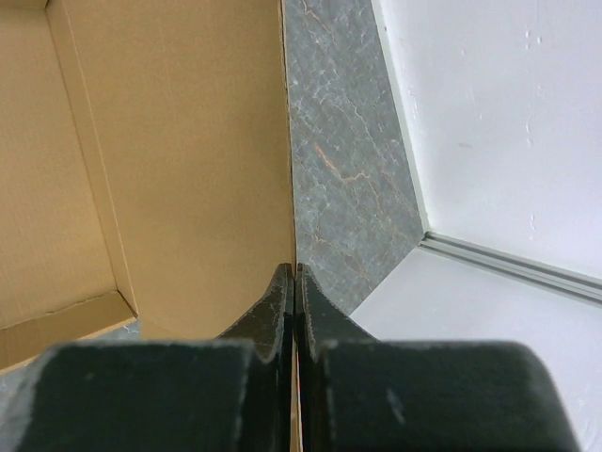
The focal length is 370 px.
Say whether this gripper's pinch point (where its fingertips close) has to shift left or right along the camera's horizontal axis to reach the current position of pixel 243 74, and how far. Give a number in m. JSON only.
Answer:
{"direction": "left", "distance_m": 0.020}

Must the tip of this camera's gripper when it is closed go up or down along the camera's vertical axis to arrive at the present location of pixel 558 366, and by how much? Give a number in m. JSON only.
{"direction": "down", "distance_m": 0.166}

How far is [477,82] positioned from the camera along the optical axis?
1.595ft

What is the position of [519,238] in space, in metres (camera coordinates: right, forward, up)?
(0.357, 0.590, -0.020)

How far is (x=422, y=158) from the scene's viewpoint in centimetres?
62.8

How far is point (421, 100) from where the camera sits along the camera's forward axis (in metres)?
0.56

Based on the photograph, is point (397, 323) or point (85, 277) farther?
point (397, 323)

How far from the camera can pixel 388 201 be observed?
0.61 m

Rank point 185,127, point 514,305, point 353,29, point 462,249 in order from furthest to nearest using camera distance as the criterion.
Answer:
point 462,249 → point 514,305 → point 353,29 → point 185,127

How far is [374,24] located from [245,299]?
45.9 centimetres

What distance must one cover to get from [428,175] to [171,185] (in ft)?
1.74

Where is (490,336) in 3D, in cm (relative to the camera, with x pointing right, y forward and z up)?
(28.5, 54.4, -16.4)

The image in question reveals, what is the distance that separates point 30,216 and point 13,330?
10.0 centimetres

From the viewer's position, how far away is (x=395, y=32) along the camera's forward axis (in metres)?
0.52

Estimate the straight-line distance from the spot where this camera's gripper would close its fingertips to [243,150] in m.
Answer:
0.06

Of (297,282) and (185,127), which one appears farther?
(185,127)

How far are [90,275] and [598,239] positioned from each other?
0.63 metres

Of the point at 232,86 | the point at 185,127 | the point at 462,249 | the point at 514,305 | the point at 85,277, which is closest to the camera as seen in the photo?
the point at 232,86

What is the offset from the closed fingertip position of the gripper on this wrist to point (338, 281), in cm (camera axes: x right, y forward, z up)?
(6.3, 42.8, -6.7)

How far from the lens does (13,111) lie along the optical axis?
0.29 metres

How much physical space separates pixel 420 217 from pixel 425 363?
683mm

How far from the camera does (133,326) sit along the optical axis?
38.9cm

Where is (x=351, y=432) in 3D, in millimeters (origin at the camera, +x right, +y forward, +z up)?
(4, 29, -16)

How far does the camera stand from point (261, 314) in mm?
94

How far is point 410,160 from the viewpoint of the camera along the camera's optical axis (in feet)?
2.03

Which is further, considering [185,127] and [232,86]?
[185,127]

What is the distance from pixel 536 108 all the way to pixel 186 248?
46.0 centimetres
